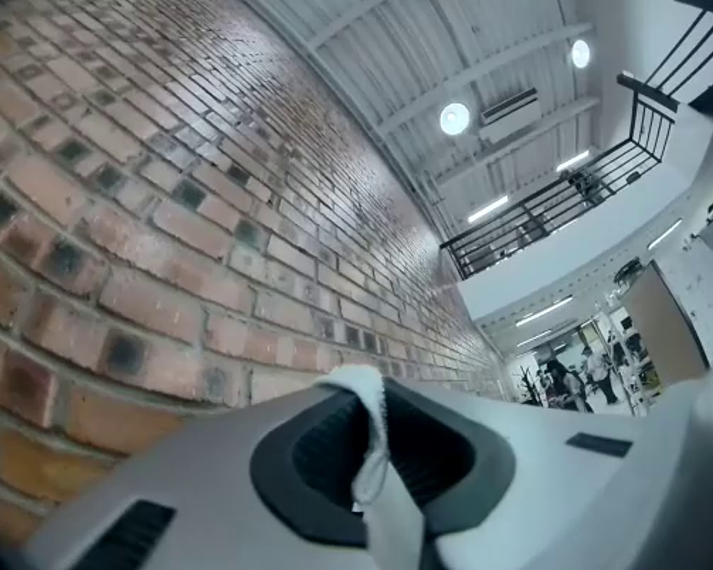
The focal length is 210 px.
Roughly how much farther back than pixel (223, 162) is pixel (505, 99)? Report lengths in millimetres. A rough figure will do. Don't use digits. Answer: Two thousand five hundred one millimetres.
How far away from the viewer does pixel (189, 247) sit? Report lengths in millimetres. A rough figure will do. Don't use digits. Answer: Two hundred forty-five millimetres.
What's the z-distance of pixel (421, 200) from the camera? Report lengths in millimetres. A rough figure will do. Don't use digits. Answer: Four thousand four hundred seventy-one millimetres.
